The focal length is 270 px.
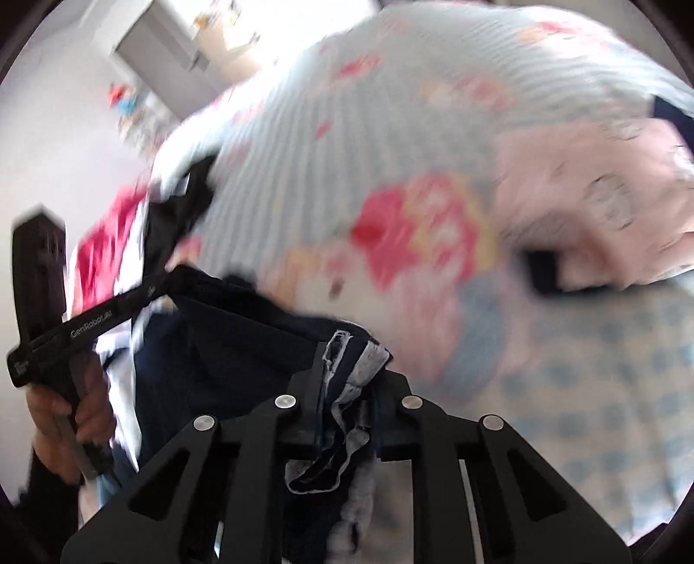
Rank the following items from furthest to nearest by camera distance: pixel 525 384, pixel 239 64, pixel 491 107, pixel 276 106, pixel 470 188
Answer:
pixel 239 64
pixel 276 106
pixel 491 107
pixel 470 188
pixel 525 384

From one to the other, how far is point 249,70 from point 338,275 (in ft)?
8.01

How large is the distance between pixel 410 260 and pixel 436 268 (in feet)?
0.07

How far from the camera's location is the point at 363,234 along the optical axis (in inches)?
8.68

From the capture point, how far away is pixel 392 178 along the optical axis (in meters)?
0.24

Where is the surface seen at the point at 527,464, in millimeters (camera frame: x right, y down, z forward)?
(48, 48, 46)

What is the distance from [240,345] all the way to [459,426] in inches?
5.92

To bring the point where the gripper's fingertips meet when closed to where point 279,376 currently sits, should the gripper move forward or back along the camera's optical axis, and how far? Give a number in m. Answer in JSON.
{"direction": "forward", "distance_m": 0.037}

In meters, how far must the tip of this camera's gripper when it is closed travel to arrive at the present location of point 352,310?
0.06

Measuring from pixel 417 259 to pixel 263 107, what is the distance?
0.70 meters

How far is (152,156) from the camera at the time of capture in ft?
6.10

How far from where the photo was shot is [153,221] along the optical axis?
374mm

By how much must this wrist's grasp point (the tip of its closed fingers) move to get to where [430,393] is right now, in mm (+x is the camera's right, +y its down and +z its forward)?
(46, 24, 3)

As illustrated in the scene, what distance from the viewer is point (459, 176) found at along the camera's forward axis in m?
0.21

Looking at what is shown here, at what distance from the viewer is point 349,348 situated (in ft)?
0.33

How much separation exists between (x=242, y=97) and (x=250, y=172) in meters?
0.61

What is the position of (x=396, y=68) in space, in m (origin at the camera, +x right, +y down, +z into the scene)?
(0.099, -0.417, 0.389)

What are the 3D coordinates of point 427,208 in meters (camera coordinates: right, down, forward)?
(0.066, -0.061, 0.205)

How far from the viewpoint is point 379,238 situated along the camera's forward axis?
211 millimetres

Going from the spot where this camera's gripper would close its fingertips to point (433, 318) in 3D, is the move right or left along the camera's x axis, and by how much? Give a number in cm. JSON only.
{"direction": "right", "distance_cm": 5.2}

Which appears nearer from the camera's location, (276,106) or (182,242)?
(182,242)

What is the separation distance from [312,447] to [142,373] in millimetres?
298

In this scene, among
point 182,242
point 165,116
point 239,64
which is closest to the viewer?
point 182,242

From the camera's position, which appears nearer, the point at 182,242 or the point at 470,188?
the point at 470,188

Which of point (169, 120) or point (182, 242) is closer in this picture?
point (182, 242)

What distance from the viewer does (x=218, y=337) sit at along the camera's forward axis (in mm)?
173

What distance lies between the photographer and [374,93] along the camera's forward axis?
36.4 centimetres
